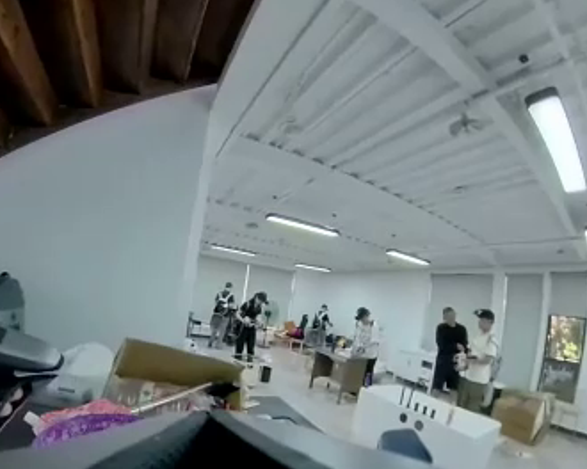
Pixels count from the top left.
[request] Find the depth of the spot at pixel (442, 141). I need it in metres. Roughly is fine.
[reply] Around 2.24 metres.
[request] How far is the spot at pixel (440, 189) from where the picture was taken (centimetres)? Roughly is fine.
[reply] About 303 centimetres from the camera.
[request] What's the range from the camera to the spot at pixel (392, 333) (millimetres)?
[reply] 5283 millimetres or so.
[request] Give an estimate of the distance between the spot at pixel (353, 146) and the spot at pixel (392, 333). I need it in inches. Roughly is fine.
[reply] Somewhere around 163 inches.
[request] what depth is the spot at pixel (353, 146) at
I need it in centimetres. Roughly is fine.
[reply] Approximately 252 centimetres.
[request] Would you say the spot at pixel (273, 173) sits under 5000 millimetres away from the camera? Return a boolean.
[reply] true
